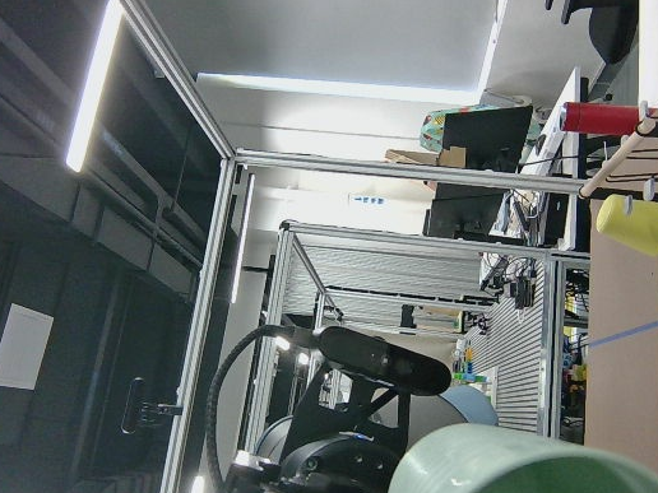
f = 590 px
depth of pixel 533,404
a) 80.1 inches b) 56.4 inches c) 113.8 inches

a

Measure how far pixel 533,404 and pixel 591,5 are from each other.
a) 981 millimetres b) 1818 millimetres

b

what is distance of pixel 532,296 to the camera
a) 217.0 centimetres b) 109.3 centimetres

a

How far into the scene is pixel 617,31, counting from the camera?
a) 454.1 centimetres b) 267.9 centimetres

b

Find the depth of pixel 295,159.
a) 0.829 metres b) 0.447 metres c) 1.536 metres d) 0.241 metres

c

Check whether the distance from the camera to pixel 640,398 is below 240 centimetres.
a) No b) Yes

b

